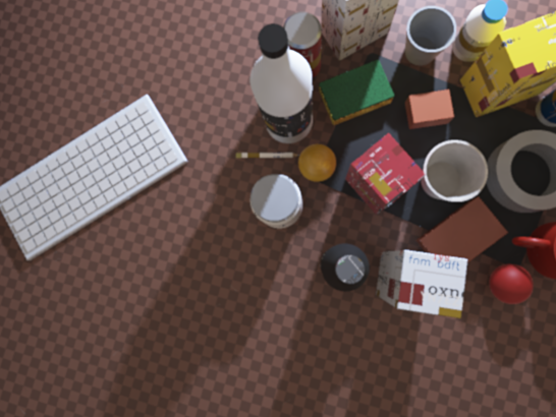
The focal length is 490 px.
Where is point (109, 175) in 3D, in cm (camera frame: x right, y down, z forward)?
(-27.0, -5.3, 78.9)

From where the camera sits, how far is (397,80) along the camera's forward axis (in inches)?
30.72

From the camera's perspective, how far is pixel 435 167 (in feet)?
2.49

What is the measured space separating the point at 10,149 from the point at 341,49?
1.861 ft

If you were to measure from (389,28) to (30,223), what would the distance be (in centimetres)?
65.0

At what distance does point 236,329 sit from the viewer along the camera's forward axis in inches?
30.08

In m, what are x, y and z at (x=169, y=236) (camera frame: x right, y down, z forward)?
(-0.173, 0.044, 0.786)

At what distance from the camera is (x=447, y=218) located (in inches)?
29.04

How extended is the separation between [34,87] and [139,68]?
18.4cm

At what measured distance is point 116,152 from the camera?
2.587 ft

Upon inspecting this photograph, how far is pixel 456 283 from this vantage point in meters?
0.55

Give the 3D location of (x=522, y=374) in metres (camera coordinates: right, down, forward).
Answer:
(0.355, 0.242, 0.727)

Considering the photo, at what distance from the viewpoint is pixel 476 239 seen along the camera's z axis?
0.72 meters

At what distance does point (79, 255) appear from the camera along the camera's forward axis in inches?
31.26

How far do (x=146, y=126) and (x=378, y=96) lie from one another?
36.9cm

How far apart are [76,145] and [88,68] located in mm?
138

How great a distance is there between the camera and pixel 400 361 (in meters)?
0.74
